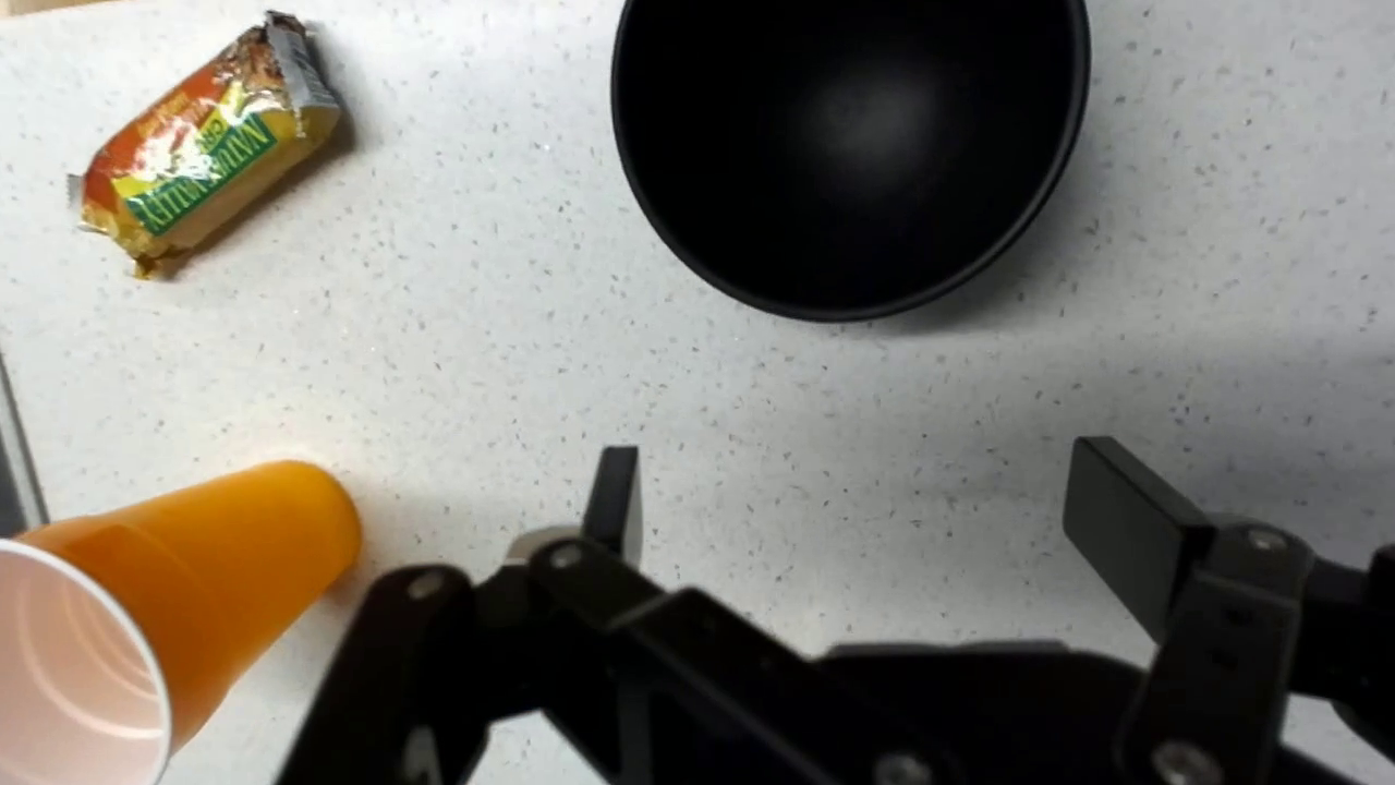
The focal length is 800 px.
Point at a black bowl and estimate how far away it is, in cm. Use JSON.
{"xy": [845, 132], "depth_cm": 26.7}
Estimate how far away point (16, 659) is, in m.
0.246
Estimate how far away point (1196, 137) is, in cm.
25.5
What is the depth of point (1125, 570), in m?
0.138
